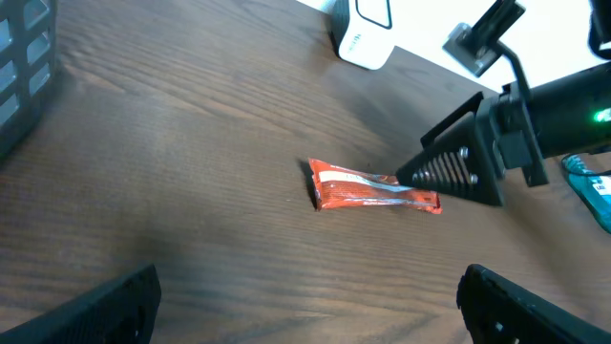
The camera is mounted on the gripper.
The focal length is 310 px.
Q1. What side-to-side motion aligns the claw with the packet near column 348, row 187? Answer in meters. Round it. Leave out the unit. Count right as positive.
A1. 0.04

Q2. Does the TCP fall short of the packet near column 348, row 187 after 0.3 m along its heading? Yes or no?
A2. no

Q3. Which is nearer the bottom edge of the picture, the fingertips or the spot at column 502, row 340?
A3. the spot at column 502, row 340

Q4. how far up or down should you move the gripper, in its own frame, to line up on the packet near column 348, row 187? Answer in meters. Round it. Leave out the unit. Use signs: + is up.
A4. -0.07

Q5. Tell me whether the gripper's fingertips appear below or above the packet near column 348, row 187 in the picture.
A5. below

